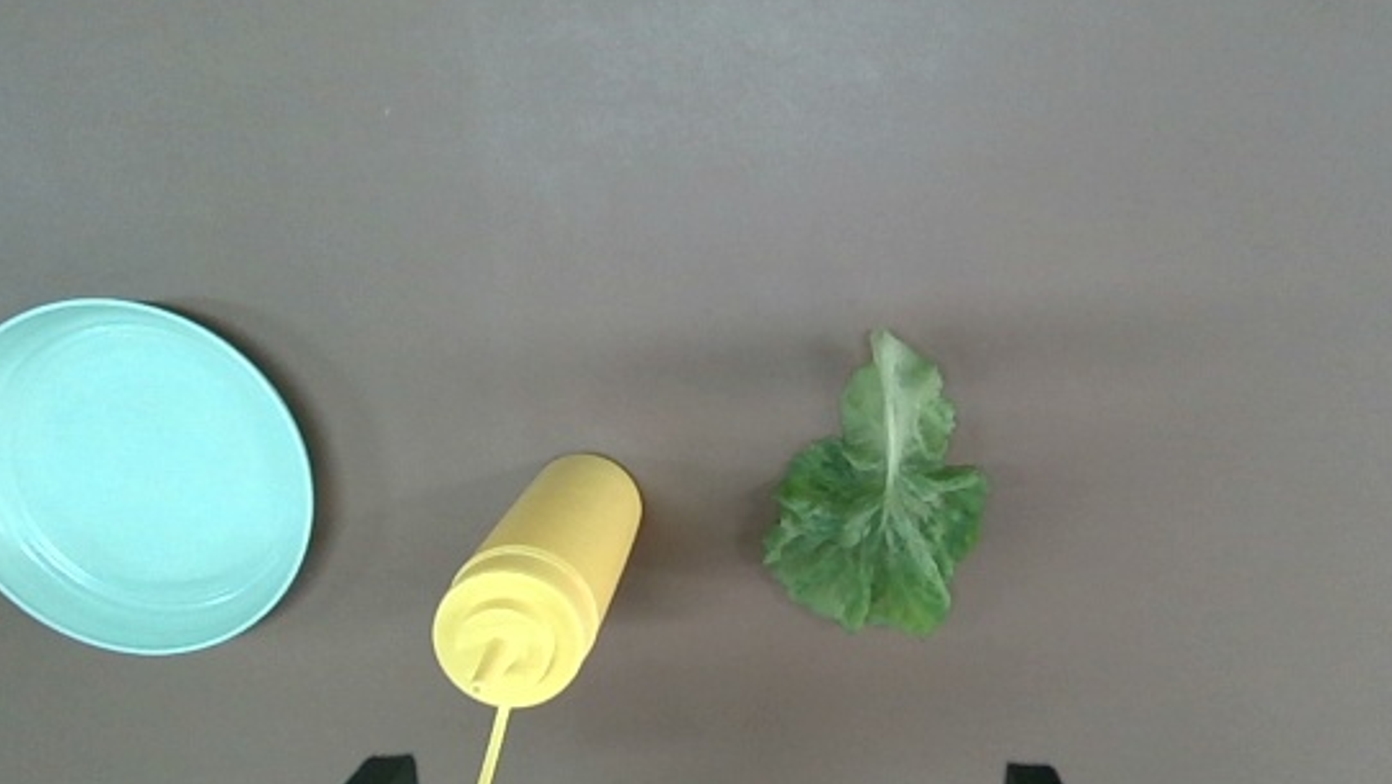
Hey, how wide's the leaf near (x=869, y=541) in centimeters? Tell me briefly.

Roughly 11.0 centimeters.

camera to the yellow squeeze bottle near (x=520, y=613) distance pls
(Unit: centimeters) Answer in a sentence.

Its depth is about 38.8 centimeters.

